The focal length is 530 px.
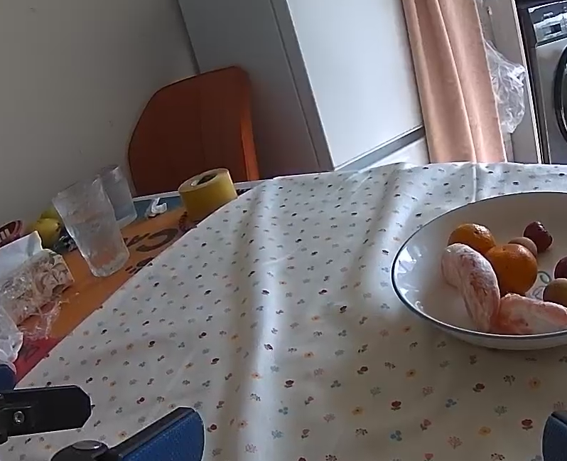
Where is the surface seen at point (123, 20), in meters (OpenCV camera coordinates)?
(-0.497, -0.635, 1.470)

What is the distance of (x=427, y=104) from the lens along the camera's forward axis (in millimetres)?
1382

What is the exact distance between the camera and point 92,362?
0.505 metres

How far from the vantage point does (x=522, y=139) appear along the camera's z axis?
1635 mm

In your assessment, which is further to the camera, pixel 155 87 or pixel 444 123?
pixel 155 87

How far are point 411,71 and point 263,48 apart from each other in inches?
15.80

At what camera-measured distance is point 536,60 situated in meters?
1.599

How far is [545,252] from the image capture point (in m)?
0.412

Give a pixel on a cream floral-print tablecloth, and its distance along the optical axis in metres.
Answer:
(327, 385), 0.369 metres

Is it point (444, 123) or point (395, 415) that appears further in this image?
point (444, 123)

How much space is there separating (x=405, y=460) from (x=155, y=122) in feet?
4.590

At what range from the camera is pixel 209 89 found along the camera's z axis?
1428 millimetres

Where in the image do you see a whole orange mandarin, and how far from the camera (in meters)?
(514, 265), 0.362 meters

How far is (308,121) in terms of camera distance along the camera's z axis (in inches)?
49.63

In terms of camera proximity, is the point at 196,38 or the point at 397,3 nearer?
the point at 397,3

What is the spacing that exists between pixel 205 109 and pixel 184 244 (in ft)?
2.689

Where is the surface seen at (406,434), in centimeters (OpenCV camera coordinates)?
(7.3, 12.4, 30.1)

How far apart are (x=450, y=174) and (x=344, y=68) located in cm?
68.7

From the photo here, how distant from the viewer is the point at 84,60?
143.0 centimetres
